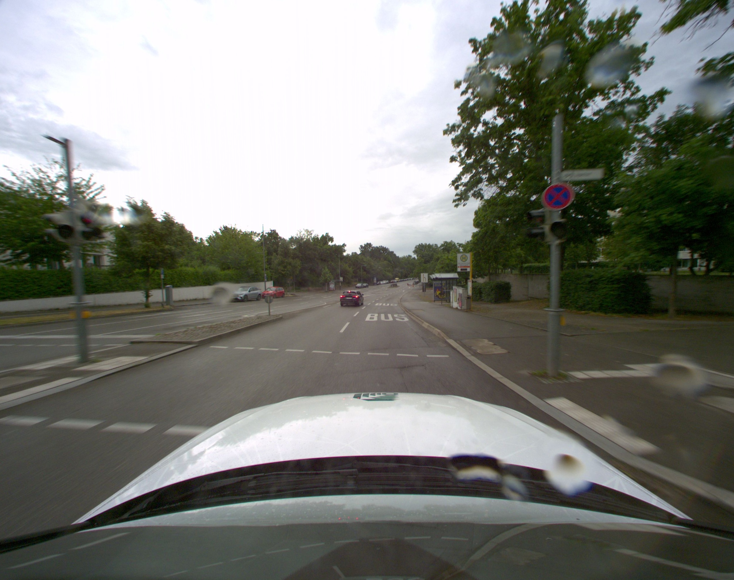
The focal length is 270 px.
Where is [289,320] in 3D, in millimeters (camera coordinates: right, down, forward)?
(-3795, 1472, 12671)

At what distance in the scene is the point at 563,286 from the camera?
44.4 ft

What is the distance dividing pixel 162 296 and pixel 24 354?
24.3 meters

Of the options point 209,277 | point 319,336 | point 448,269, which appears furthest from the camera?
point 209,277

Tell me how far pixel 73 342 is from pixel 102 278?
64.0 feet

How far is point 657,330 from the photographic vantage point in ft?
24.1

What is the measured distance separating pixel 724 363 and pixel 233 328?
449 inches

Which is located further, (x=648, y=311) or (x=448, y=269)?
(x=448, y=269)

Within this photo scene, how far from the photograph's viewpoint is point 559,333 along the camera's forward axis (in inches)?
310

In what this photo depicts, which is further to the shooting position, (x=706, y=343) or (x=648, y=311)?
(x=648, y=311)

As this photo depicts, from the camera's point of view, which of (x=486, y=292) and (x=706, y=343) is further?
(x=486, y=292)

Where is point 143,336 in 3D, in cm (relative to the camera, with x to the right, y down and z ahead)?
(-639, 133, 769)

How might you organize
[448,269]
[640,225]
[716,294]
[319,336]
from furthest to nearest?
[448,269], [716,294], [640,225], [319,336]

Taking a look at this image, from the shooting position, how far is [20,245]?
17843mm

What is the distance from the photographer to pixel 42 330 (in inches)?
413

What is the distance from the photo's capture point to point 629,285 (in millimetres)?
10569

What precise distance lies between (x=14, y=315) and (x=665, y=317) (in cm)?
3014

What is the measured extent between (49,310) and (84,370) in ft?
68.4

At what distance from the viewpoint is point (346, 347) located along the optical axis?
23.5ft

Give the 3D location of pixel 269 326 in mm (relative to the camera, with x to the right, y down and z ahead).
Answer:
(-3970, 1462, 10603)

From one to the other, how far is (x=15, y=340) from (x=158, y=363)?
23.8 feet

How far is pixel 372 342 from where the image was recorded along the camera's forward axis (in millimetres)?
7664

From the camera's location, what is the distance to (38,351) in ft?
22.4
